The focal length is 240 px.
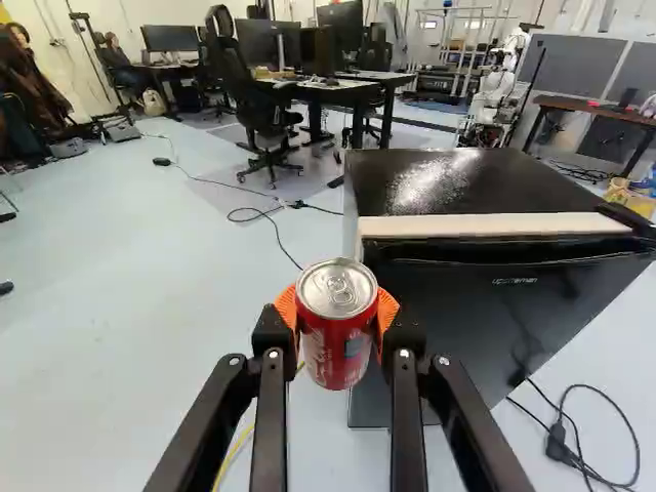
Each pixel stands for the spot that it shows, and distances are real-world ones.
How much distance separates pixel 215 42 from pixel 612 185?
308.4 centimetres

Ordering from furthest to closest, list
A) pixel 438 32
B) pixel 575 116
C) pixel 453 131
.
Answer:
pixel 438 32
pixel 453 131
pixel 575 116

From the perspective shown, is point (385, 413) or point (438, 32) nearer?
point (385, 413)

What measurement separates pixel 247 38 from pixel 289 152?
1102mm

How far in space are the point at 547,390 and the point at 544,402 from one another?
6.0 cm

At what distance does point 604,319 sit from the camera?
3.955 feet

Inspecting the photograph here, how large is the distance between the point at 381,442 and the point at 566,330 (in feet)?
2.138

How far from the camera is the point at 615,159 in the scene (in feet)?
8.128

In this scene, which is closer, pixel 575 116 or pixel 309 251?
pixel 309 251

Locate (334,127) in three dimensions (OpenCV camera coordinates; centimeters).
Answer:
(-4.1, -197.0, 377.3)

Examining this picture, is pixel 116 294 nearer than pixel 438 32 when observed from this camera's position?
Yes

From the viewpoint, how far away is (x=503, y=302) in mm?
414

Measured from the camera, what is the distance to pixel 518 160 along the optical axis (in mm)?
600

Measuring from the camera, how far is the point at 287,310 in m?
0.162

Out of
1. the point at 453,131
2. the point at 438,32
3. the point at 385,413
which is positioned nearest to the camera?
the point at 385,413

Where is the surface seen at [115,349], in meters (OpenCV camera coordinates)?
(-0.961, 0.407, 1.041)

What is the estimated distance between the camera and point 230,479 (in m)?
0.728

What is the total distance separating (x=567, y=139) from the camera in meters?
2.680

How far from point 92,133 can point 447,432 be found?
5.185m

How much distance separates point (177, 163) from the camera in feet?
8.767

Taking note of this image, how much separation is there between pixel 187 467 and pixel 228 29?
2316 mm

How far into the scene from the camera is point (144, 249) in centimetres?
155.2

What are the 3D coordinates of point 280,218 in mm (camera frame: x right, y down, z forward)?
(-424, -271, 1823)
